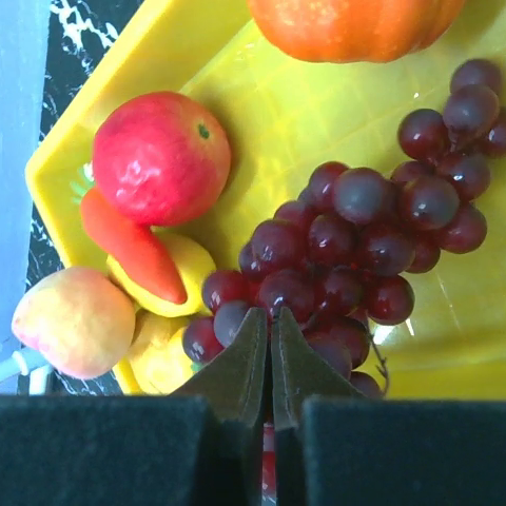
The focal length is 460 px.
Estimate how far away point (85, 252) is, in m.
0.375
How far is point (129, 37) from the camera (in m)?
0.241
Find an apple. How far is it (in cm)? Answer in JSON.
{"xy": [161, 153], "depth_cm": 25.2}
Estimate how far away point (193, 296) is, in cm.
30.6
